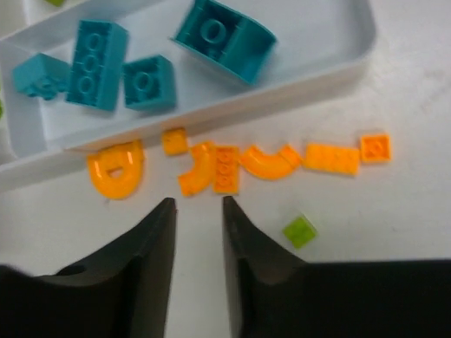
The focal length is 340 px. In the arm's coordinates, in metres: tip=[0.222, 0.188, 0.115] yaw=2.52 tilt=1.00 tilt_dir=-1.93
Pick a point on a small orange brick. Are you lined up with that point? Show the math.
Small orange brick: pixel (375, 145)
Spot straight below the gripper: (254, 196)
Offset right in the image ≈ 0.077 m
Offset up in the image ≈ 0.030 m
Image right, in the arm's axes = (cos(yaw), sin(yaw)) = (cos(2.52), sin(2.52)) = (-0.813, 0.582)
Image up, in the arm's axes = (-sin(yaw), cos(yaw)) = (-0.582, -0.813)
Move = offset right × image right + offset up × image up = 0.077 × (-0.813, 0.582) + 0.030 × (-0.582, -0.813) = (-0.080, 0.020) m
Goal = tip + move = (0.222, 0.188) + (-0.080, 0.020) = (0.142, 0.208) m
Length of the move = √((-0.080)² + 0.020²) = 0.082 m
Lined up (within 0.02 m)? 0.082 ≥ 0.02, so no
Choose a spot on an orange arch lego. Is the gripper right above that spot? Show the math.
Orange arch lego: pixel (194, 181)
Spot straight below the gripper: (254, 196)
Offset right in the image ≈ -0.041 m
Offset up in the image ≈ 0.011 m
Image right, in the arm's axes = (cos(yaw), sin(yaw)) = (cos(2.52), sin(2.52)) = (-0.813, 0.582)
Image up, in the arm's axes = (-sin(yaw), cos(yaw)) = (-0.582, -0.813)
Move = offset right × image right + offset up × image up = -0.041 × (-0.813, 0.582) + 0.011 × (-0.582, -0.813) = (0.027, -0.033) m
Goal = tip + move = (0.222, 0.188) + (0.027, -0.033) = (0.249, 0.155) m
Length of the move = √(0.027² + (-0.033)²) = 0.043 m
Lined up (within 0.02 m)? 0.043 ≥ 0.02, so no
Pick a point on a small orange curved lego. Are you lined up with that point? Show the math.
Small orange curved lego: pixel (125, 158)
Spot straight below the gripper: (254, 196)
Offset right in the image ≈ -0.098 m
Offset up in the image ≈ 0.029 m
Image right, in the arm's axes = (cos(yaw), sin(yaw)) = (cos(2.52), sin(2.52)) = (-0.813, 0.582)
Image up, in the arm's axes = (-sin(yaw), cos(yaw)) = (-0.582, -0.813)
Move = offset right × image right + offset up × image up = -0.098 × (-0.813, 0.582) + 0.029 × (-0.582, -0.813) = (0.063, -0.081) m
Goal = tip + move = (0.222, 0.188) + (0.063, -0.081) = (0.285, 0.107) m
Length of the move = √(0.063² + (-0.081)²) = 0.103 m
Lined up (within 0.02 m)? 0.103 ≥ 0.02, so no
